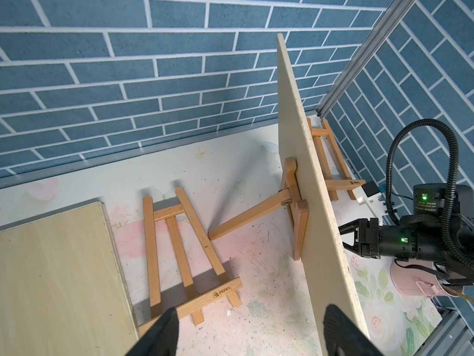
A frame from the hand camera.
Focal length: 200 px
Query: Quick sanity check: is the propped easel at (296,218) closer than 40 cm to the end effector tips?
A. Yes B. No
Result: A. Yes
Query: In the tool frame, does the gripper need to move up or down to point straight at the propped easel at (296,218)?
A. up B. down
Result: B. down
